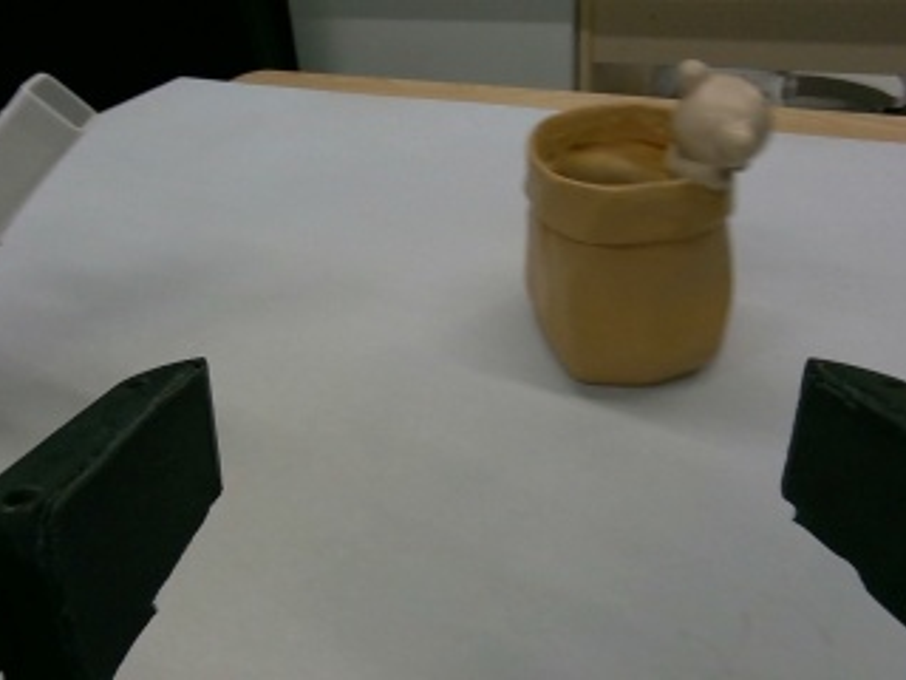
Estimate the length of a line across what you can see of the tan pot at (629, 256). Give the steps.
Physical size ≈ 10.6 cm
Edges: (629, 103), (629, 383)
Size in the image = 383 - 103 = 280 px
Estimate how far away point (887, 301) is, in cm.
24.2
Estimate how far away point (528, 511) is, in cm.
18.9
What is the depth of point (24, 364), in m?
0.281
